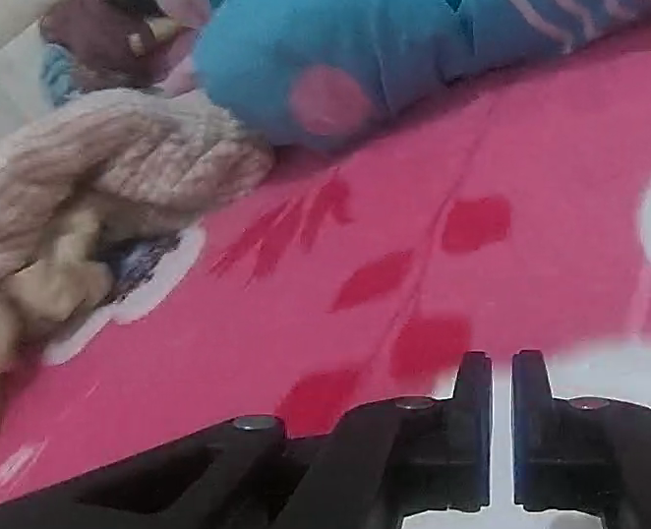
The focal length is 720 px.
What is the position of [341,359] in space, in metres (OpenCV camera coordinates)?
(0.008, 0.050, 0.381)

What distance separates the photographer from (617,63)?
0.423 metres

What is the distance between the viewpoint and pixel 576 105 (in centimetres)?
42.1

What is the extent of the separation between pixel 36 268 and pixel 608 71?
494 mm

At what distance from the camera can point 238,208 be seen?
2.013 feet

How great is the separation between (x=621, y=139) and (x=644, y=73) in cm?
6.1

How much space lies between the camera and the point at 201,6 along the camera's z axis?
873 mm

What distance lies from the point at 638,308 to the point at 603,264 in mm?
38

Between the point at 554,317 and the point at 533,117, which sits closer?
the point at 554,317

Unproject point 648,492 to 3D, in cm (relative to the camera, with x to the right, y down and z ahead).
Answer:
(3.4, 2.6, 7.1)

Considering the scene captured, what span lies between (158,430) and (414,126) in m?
0.281

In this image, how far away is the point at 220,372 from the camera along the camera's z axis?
1.440ft

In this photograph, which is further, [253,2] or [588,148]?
[253,2]

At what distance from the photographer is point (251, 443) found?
0.092 metres

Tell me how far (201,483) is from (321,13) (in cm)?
46.1

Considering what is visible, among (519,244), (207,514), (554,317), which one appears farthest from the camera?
(519,244)

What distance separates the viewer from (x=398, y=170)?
497 mm

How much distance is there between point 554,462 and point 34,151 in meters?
0.597

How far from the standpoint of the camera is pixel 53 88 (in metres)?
1.216

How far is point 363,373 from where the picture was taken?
14.23 inches

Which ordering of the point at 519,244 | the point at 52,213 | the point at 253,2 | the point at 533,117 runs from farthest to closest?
the point at 52,213
the point at 253,2
the point at 533,117
the point at 519,244

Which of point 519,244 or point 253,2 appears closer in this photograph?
point 519,244

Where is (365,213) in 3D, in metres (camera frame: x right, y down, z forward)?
(0.026, -0.033, 0.479)
